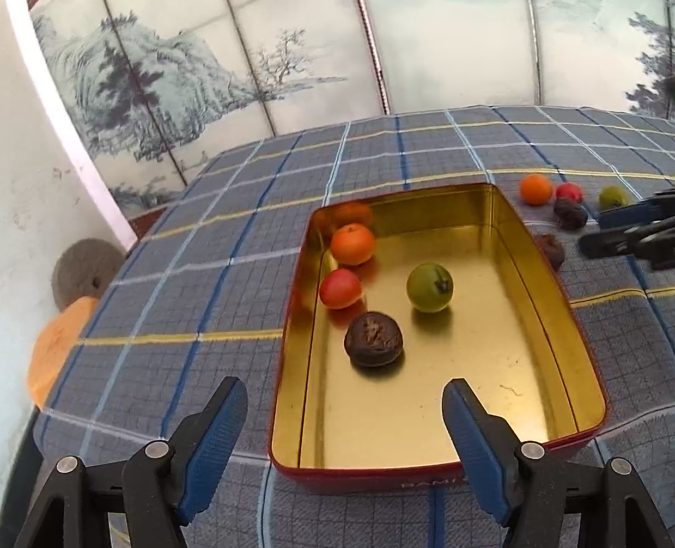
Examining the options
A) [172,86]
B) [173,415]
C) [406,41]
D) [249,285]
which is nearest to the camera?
[173,415]

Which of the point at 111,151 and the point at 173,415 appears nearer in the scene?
the point at 173,415

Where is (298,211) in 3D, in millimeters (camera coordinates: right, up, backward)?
(-49, 80, -421)

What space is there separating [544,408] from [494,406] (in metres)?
0.034

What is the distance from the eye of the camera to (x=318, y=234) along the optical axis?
31.1 cm

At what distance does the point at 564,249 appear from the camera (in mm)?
260

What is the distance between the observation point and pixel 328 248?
323 millimetres

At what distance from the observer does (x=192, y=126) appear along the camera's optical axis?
1204 mm

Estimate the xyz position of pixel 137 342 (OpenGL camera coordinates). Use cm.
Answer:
(-22.0, -7.2, -31.5)

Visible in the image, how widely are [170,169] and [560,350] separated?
1579 millimetres

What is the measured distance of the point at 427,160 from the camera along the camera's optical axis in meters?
0.447

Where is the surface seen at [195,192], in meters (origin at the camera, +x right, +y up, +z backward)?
(-0.277, 0.162, -0.600)

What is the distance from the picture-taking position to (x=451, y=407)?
9.6 centimetres

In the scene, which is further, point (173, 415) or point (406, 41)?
point (406, 41)

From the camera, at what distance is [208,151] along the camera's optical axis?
50.53 inches

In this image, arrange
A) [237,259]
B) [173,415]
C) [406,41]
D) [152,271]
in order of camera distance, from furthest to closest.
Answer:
[406,41]
[152,271]
[237,259]
[173,415]

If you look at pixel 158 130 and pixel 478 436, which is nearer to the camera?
pixel 478 436

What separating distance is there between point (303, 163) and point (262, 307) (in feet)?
1.081

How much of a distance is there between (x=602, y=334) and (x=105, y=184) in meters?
1.926

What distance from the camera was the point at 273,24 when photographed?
2.860ft

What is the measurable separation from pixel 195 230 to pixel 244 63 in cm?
91.4

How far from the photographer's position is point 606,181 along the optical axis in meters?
0.322

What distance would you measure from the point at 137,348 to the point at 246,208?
250mm
